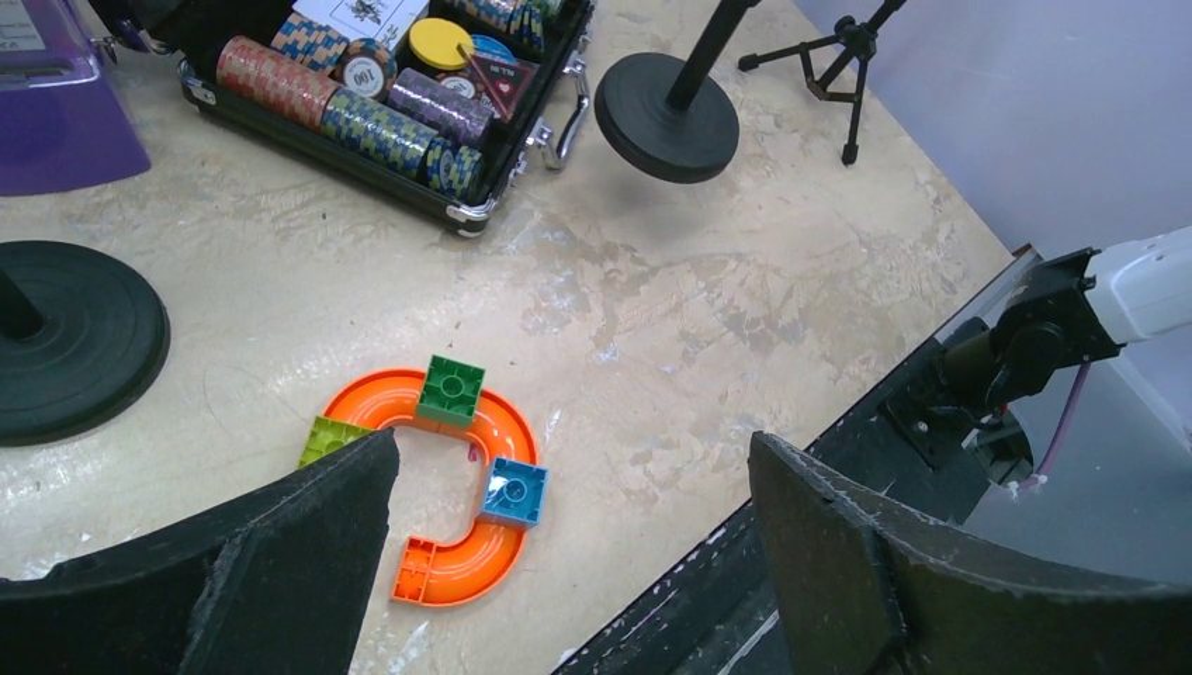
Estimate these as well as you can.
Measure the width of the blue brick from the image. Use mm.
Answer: Approximately 35 millimetres.
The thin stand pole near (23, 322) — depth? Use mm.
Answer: Approximately 283 millimetres.
